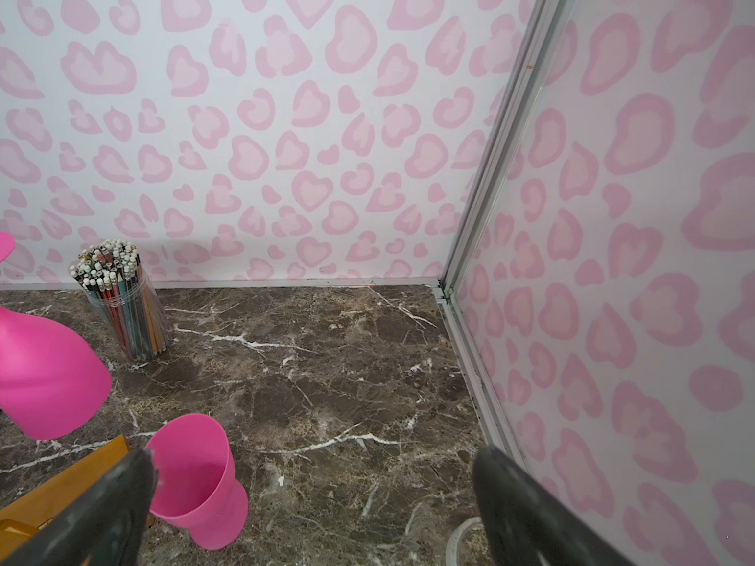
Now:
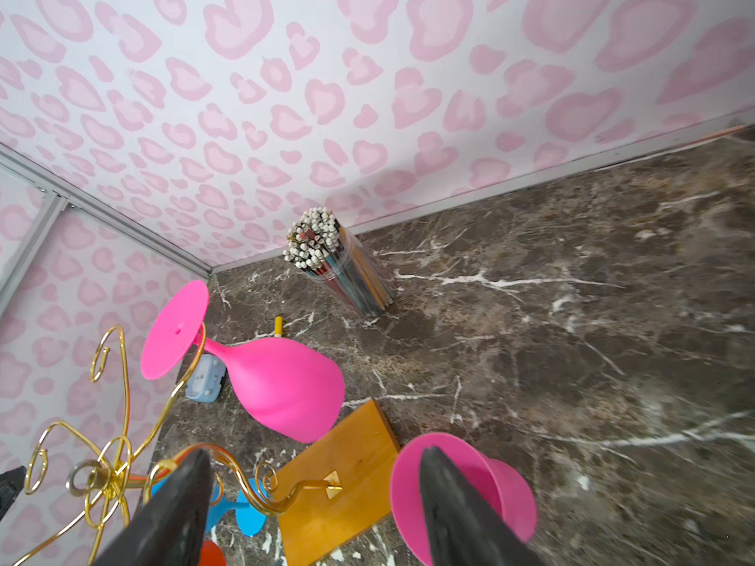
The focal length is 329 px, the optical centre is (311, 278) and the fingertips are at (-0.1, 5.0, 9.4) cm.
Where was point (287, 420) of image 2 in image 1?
[41, 399]
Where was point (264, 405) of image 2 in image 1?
[22, 376]
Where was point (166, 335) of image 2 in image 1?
out of view
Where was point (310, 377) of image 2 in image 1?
[80, 361]
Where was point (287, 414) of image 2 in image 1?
[43, 391]
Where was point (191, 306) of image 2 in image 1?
out of view
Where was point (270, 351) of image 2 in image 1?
[44, 327]
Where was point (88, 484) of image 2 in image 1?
out of view
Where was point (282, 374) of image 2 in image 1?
[51, 350]
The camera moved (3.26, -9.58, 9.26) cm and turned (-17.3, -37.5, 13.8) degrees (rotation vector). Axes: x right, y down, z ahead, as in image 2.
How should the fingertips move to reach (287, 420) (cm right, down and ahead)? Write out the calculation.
In image 1: (41, 399)
Lens distortion: small
With the camera's turn undone = (41, 399) rotated by (17.3, 37.5, -13.8) degrees = (322, 301)
Disparity in y = 301 - 420 = -119 px
Pixels from centre = 301 - 278 = 23 px
Depth = (focal length * move down - pixels from centre * move ahead) / disparity = (329 * (-9.58) - 23 * 9.26) / (-119) = (-3151.82 - 212.98) / (-119) = -3364.8 / (-119) = 28.3 cm
Right of the camera: about -2.1 cm
Down from the camera: about 11.4 cm
From the fingertips = (right, down, depth) - fingertips = (-2.1, 11.4, 28.3) - (-0.1, 5.0, 9.4) = (-2.0, 6.4, 18.9) cm
Is that point where the fingertips would close? no
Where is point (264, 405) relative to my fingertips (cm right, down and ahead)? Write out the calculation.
In image 1: (22, 376)
Lens distortion: small
With the camera's turn undone = (22, 376) rotated by (17.3, 37.5, -13.8) degrees = (305, 287)
Disparity in y = 287 - 405 = -118 px
Pixels from centre = 287 - 278 = 9 px
Depth = (focal length * move down - pixels from centre * move ahead) / disparity = (329 * (-9.58) - 9 * 9.26) / (-118) = (-3151.82 - 83.34) / (-118) = -3235.16 / (-118) = 27.4 cm
Right of the camera: about -3.9 cm
Down from the camera: about 9.9 cm
From the fingertips = (right, down, depth) - fingertips = (-3.9, 9.9, 27.4) - (-0.1, 5.0, 9.4) = (-3.8, 4.9, 18.0) cm
Is that point where the fingertips would close? no
